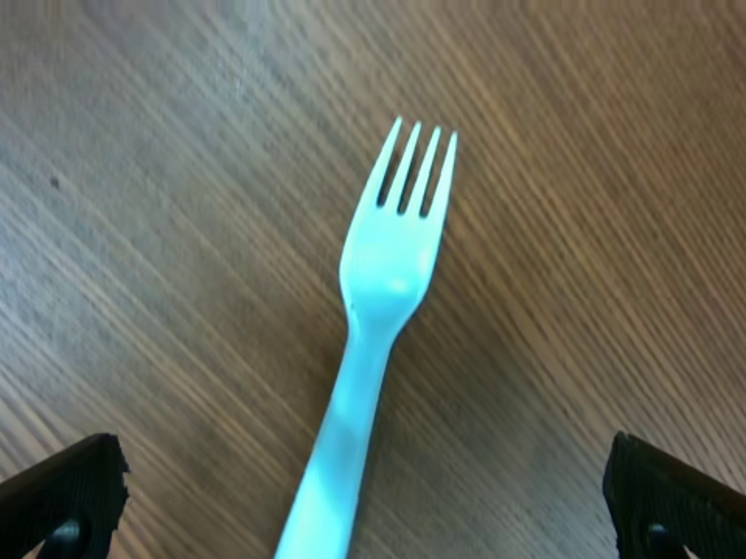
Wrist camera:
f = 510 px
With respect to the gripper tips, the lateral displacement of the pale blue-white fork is 0.8 cm right.
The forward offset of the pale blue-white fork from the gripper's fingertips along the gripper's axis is 5.9 cm.
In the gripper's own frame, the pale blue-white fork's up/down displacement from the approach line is 2.2 cm up.
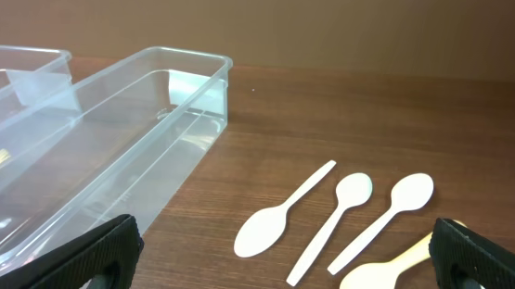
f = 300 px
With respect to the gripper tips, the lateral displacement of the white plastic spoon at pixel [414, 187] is 14.6 cm right.
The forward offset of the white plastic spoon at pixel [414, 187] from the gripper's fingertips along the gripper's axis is 20.9 cm.
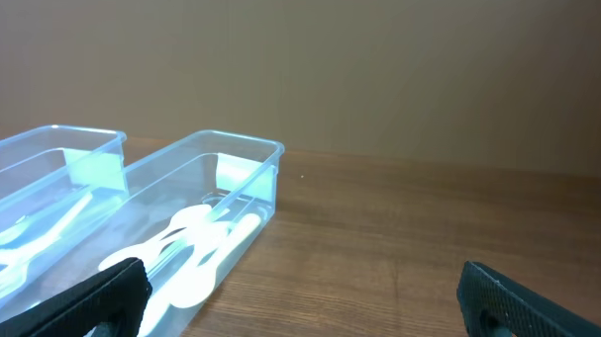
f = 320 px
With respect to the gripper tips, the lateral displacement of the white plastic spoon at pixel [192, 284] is 9.9 cm left.
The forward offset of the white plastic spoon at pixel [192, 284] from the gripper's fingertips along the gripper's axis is 14.0 cm.
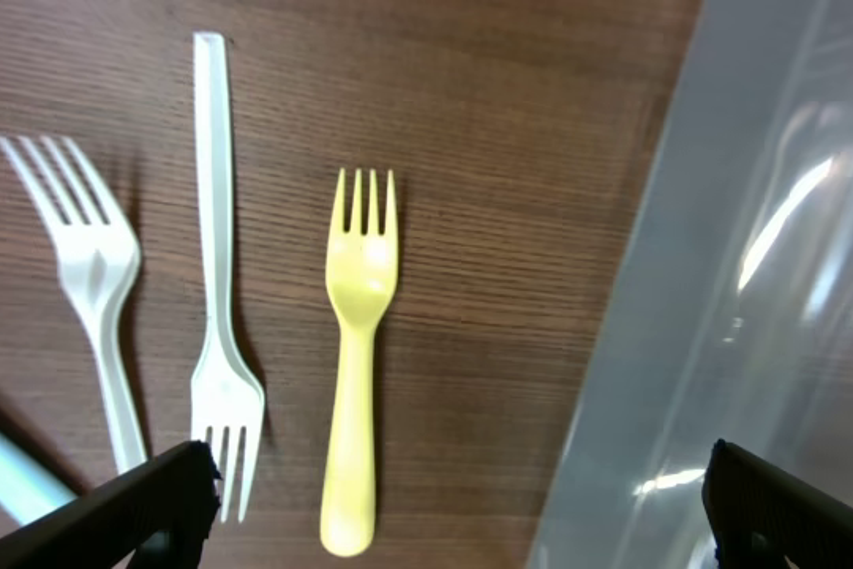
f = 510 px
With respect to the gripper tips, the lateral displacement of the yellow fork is 3.6 cm left.
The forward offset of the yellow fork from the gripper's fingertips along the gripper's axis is 9.7 cm.
